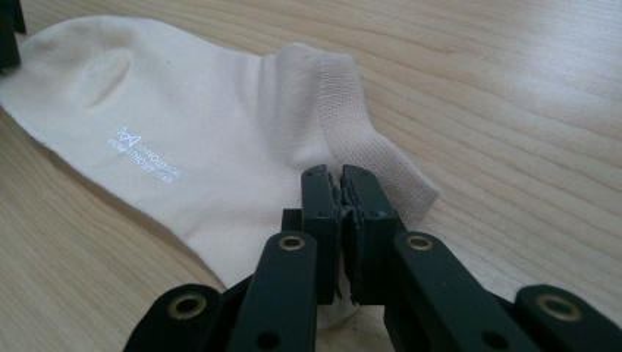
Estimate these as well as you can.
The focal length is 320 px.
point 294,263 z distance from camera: 6 cm.
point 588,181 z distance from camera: 11 cm.
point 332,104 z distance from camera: 10 cm.
